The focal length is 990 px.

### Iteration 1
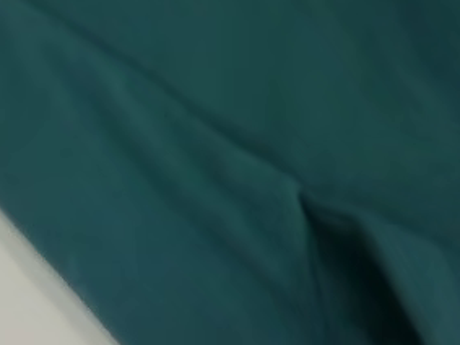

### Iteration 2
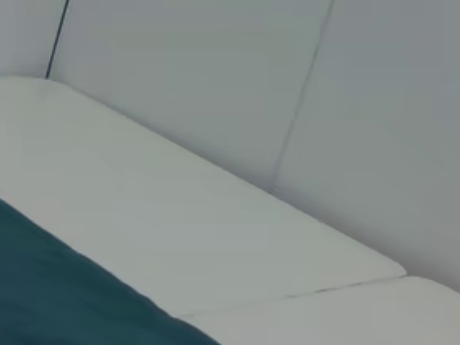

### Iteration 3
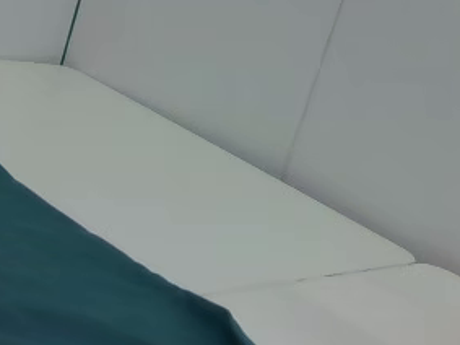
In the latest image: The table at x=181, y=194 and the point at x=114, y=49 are 15.2 inches apart.
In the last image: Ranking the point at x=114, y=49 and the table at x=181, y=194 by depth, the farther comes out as the point at x=114, y=49.
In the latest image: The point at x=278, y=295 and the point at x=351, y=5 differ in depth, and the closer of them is the point at x=278, y=295.
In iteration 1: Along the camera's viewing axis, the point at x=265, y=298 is 10.1 inches out.
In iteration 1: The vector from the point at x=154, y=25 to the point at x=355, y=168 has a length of 2.8 inches.
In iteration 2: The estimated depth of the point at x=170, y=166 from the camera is 42.9 inches.
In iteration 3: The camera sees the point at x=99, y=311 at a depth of 25.5 inches.
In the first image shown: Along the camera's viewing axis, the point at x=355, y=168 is 10.7 inches out.
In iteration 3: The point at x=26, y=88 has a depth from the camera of 45.0 inches.
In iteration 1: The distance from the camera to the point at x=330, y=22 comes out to 11.5 inches.
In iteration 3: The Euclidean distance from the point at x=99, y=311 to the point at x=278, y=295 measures 7.2 inches.
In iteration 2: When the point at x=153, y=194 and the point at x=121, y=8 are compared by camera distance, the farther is the point at x=121, y=8.
